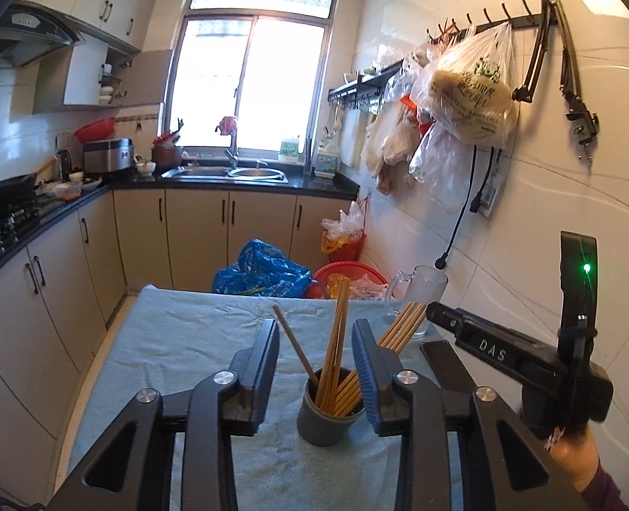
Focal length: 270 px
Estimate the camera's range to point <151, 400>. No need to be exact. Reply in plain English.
Approximately 6cm.
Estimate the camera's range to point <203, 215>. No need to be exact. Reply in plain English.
Approximately 136cm.
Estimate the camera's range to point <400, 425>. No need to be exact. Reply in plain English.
Approximately 7cm.
